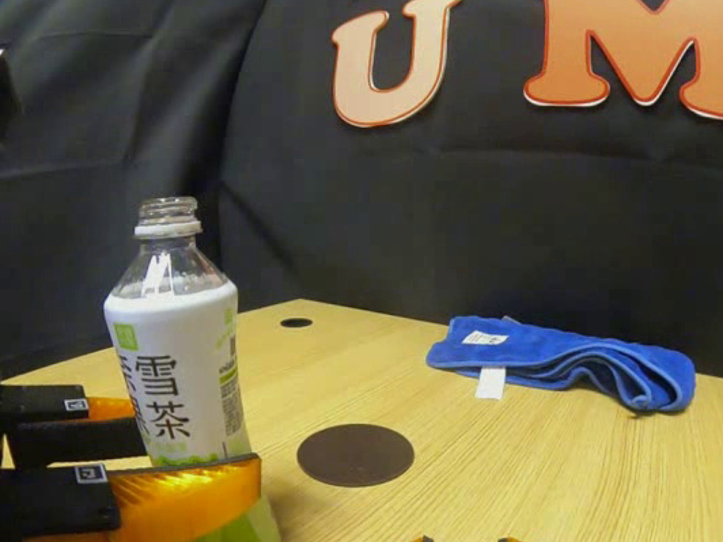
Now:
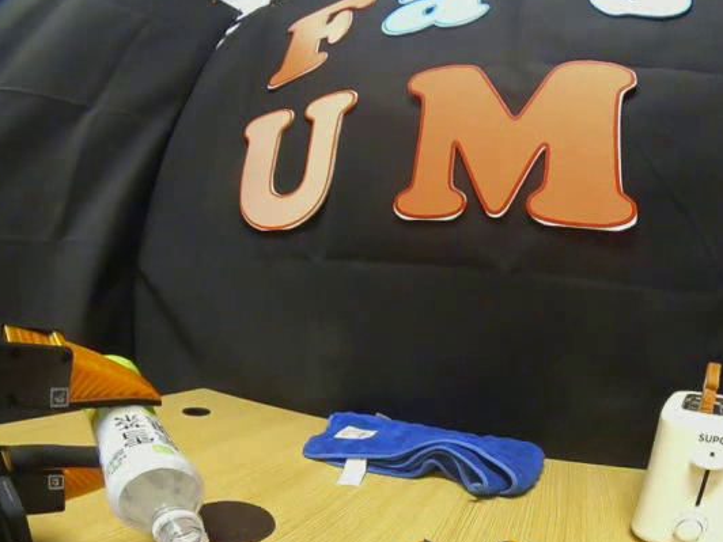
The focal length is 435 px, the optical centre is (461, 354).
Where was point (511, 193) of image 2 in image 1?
[661, 82]
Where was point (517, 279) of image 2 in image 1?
[673, 172]
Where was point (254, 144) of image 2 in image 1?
[345, 46]
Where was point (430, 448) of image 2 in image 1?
[580, 355]
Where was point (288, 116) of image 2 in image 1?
[382, 16]
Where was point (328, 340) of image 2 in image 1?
[451, 239]
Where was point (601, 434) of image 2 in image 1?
out of view
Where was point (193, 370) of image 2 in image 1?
[288, 282]
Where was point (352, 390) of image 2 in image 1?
[477, 291]
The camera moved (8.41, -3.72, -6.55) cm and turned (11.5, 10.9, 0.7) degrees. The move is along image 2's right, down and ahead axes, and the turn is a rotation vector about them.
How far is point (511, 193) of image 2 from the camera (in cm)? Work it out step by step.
Match in image 1: (661, 82)
Lens distortion: too large to triangulate
Estimated depth: about 55.2 cm
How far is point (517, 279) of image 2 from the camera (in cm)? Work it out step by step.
Match in image 1: (673, 172)
Lens distortion: too large to triangulate
Estimated depth: about 57.3 cm
